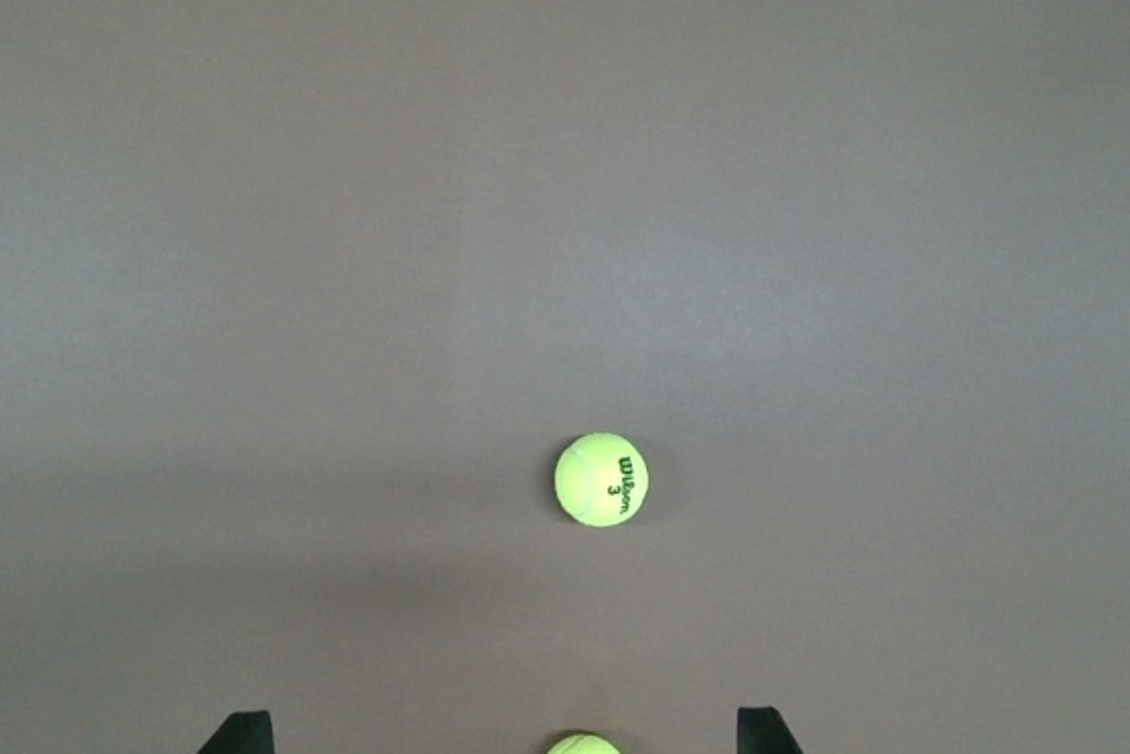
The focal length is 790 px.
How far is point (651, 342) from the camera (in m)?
0.600
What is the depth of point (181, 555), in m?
0.608
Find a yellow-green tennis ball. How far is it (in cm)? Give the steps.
Position in the image: (600, 478)
Opposite edges: (555, 479), (647, 479)
Apparent size = 647 - 555 = 92 px
Actual size ≈ 6.5 cm
Distance from the camera = focal length * actual size / apparent size = 790 * 6.5 / 92 = 55.8 cm
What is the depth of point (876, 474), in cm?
61.1
